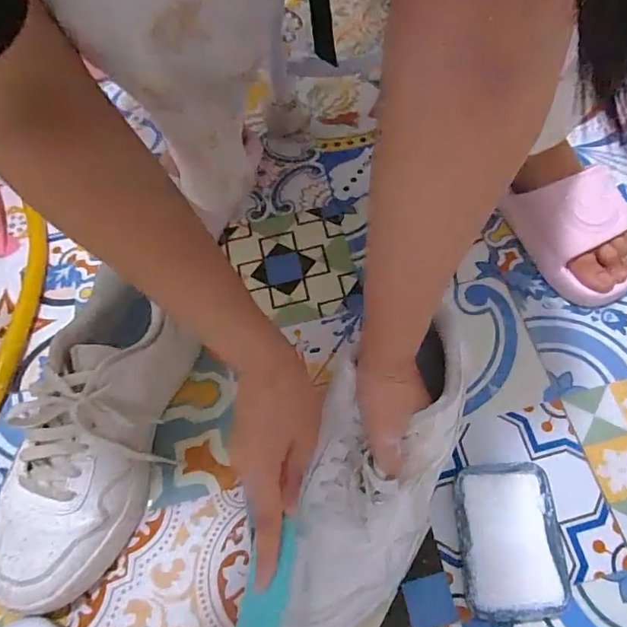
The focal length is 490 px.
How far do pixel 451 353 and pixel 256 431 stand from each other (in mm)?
162

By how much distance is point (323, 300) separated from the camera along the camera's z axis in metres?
0.53

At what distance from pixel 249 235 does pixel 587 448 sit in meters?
0.42

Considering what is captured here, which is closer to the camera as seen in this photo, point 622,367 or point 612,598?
point 612,598

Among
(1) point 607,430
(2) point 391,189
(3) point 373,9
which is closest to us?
(2) point 391,189

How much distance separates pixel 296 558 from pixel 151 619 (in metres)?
0.14

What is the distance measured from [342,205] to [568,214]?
252 mm

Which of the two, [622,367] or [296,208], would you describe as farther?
[296,208]

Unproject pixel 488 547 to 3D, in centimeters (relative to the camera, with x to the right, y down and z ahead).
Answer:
(14.2, 18.8, 36.0)

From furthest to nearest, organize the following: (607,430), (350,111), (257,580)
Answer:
(350,111) > (607,430) > (257,580)

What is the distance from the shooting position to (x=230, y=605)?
0.39 metres

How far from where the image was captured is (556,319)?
1.542ft

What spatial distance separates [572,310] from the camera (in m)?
0.47

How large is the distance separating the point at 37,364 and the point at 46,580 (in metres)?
0.23

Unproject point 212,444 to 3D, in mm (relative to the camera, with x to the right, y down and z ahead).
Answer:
(-89, 124, 463)

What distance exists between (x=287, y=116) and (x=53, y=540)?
19.66 inches

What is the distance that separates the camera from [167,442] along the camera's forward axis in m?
0.47

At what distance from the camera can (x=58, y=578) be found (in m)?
0.38

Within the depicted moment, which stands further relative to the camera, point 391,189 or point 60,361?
point 60,361

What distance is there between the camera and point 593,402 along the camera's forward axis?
1.363ft

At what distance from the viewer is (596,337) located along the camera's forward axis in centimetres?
45.2

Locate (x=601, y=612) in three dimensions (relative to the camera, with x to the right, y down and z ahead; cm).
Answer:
(22.4, 23.2, 33.2)

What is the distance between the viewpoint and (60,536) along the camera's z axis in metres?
0.39
